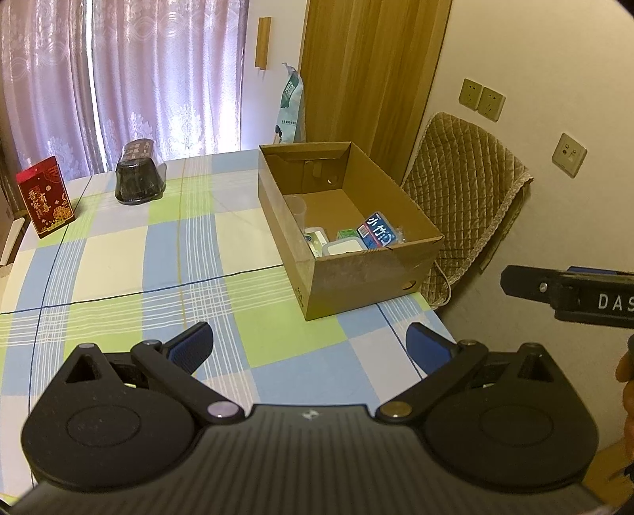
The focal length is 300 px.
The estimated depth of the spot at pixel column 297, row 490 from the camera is 0.04 meters.
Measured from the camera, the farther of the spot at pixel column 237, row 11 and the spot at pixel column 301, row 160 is the spot at pixel column 237, row 11.
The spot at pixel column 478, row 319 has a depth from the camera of 0.90 meters.
